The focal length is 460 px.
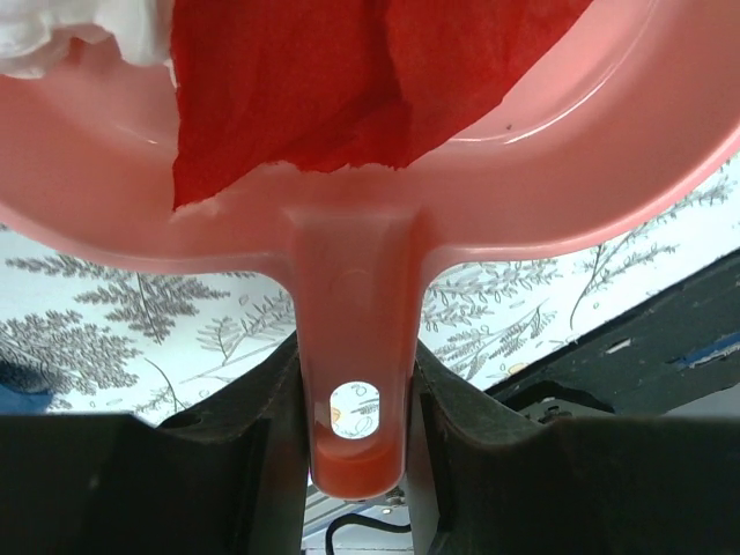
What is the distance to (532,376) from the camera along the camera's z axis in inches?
9.09

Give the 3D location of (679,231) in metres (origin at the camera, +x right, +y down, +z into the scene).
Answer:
(0.104, -0.016, 0.147)

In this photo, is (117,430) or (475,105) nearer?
(117,430)

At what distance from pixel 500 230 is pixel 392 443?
0.196ft

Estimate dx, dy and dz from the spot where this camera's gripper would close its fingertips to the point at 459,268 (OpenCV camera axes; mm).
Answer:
(34, -22, 1)

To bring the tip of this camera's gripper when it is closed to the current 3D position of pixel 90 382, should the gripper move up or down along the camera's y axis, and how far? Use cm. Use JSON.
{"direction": "down", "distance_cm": 2.3}

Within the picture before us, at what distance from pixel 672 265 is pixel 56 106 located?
0.187 m

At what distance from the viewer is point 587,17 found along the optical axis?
0.088m

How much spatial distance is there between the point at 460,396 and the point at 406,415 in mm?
14

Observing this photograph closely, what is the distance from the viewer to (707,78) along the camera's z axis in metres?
0.078

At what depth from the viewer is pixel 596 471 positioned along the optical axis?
32 millimetres

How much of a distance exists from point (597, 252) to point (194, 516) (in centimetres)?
14.6

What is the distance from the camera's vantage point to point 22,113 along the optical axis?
3.19 inches

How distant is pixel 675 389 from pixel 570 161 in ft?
0.739

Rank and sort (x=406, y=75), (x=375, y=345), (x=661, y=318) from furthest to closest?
(x=661, y=318)
(x=375, y=345)
(x=406, y=75)

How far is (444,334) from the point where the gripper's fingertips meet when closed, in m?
0.047

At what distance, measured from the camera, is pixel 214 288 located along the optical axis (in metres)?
0.145

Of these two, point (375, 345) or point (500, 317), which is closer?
point (375, 345)

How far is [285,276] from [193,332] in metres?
0.089

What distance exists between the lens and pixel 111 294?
143 millimetres

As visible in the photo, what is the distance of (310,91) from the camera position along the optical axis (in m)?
0.075

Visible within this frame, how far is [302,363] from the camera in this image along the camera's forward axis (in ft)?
0.341

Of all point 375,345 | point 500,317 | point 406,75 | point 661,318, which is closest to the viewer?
point 406,75

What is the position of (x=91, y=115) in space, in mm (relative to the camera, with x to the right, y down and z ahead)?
(-53, -33, 89)

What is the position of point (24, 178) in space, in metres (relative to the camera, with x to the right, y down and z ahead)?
(-0.059, -0.018, 0.078)

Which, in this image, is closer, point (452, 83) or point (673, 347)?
point (452, 83)

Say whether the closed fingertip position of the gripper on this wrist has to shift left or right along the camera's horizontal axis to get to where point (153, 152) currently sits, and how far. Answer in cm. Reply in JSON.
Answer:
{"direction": "left", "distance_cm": 4.2}
